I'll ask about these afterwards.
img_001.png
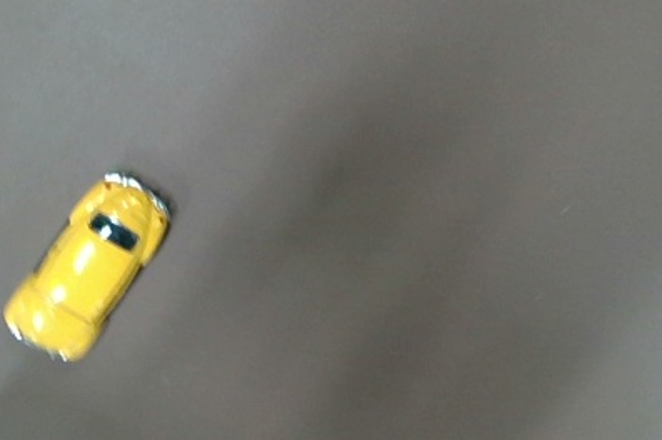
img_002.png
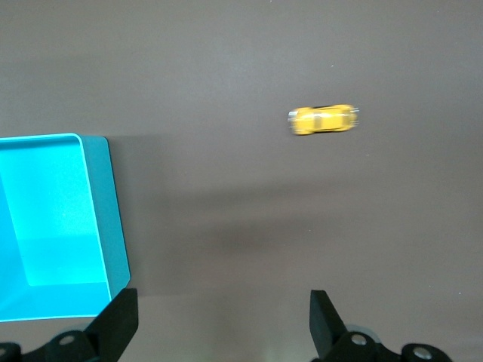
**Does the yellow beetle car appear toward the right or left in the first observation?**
left

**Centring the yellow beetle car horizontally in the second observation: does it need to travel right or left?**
left

